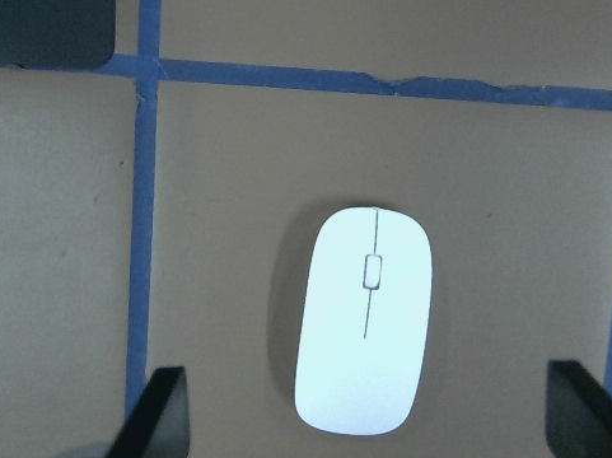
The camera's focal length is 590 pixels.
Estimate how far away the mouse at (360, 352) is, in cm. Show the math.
Physical span ≈ 10.9 cm
Edge pixels: (350, 434), (379, 208)
Apparent span = sqrt((379 - 350)^2 + (434 - 208)^2) = 228 px
Depth = focal length * physical span / apparent span = 590 * 10.9 / 228 = 28.2 cm
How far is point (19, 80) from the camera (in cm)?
26.4
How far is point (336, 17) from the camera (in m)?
0.262
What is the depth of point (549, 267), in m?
0.280
